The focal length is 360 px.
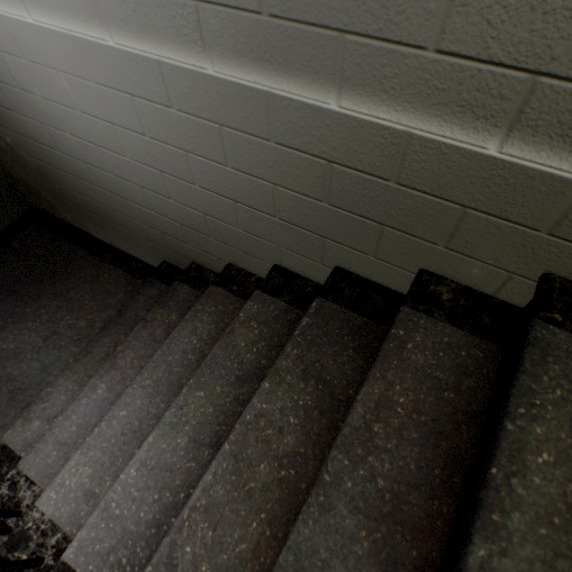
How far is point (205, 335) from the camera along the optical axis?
1.70 meters

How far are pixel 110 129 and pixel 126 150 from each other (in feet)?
0.31

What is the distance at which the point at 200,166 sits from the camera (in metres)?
1.46

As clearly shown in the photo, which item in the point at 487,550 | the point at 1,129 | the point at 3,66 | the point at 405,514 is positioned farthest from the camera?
the point at 1,129

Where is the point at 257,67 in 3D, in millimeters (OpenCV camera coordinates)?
(-77, -582, 1014)

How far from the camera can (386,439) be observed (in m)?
0.93

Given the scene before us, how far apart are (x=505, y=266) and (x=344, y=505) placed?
0.80m

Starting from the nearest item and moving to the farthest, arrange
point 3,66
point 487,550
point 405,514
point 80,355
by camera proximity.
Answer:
point 487,550 → point 405,514 → point 3,66 → point 80,355

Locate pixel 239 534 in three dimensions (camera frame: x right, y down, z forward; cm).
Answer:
(-13, 70, 96)

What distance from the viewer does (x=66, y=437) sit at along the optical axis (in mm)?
1607

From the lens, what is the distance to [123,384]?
175cm

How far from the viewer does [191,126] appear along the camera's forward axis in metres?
1.32

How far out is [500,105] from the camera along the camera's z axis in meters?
0.79

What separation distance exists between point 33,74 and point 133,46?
2.42ft

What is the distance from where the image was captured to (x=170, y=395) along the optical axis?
154 cm

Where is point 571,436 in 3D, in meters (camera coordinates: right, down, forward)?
(0.61, 0.33, 0.77)

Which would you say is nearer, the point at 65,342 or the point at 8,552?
the point at 8,552

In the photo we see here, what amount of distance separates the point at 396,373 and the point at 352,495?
352 millimetres

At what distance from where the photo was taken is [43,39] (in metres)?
1.38

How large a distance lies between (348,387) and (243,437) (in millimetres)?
385

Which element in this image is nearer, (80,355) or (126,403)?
(126,403)

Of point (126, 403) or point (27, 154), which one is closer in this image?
point (126, 403)

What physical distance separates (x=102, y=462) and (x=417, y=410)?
1235 mm
